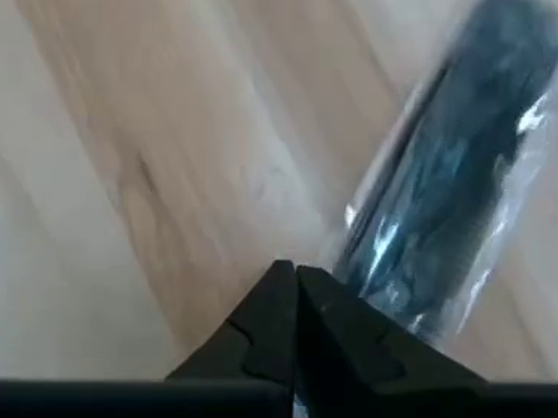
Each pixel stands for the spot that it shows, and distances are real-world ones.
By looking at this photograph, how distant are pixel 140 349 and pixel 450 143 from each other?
94mm

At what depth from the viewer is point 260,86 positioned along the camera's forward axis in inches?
4.91

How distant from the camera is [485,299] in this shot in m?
0.128

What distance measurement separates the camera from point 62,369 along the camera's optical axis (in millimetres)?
106

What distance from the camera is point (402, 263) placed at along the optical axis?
12.4 centimetres

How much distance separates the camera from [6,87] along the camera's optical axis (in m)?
0.112

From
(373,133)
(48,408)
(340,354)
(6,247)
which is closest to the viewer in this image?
(48,408)

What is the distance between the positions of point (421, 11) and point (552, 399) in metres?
0.124

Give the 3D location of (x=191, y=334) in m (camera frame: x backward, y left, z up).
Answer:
(-0.112, 0.020, -0.029)

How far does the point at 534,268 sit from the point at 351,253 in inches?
1.98

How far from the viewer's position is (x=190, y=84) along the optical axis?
0.121 meters

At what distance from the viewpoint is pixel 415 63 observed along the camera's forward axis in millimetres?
134

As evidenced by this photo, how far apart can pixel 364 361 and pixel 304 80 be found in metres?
0.082

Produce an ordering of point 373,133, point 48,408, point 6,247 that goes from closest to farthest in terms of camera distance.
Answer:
point 48,408
point 6,247
point 373,133

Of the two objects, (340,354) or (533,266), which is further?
(533,266)

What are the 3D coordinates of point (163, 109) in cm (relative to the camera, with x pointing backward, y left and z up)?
(-11.9, 2.9, 2.5)

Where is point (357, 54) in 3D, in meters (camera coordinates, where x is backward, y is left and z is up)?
(-0.131, -0.021, 0.041)

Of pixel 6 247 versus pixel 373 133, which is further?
pixel 373 133

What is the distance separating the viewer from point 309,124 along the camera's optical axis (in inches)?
4.95

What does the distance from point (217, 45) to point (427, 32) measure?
59mm

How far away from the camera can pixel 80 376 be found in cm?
10.6

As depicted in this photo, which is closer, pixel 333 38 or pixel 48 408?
pixel 48 408
